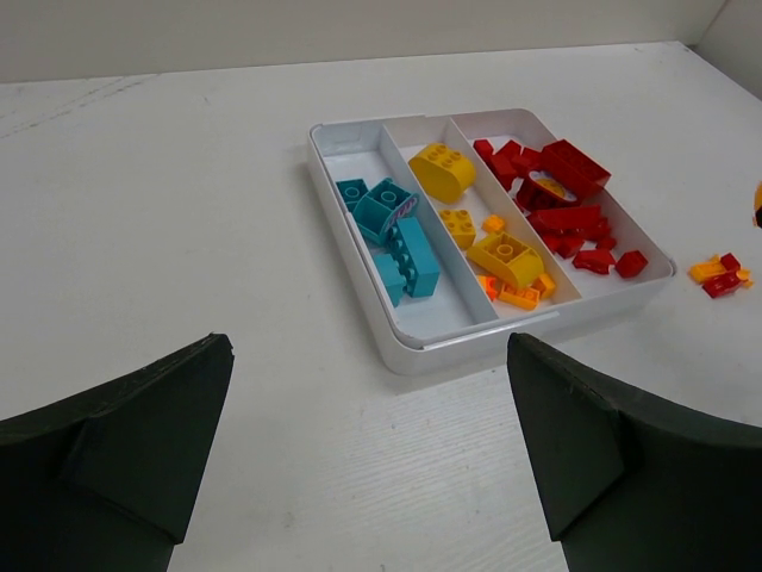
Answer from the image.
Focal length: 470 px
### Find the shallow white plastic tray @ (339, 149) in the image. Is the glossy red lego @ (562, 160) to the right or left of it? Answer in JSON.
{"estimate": "right"}

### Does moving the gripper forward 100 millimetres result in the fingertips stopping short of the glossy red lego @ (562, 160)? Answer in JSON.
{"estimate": true}

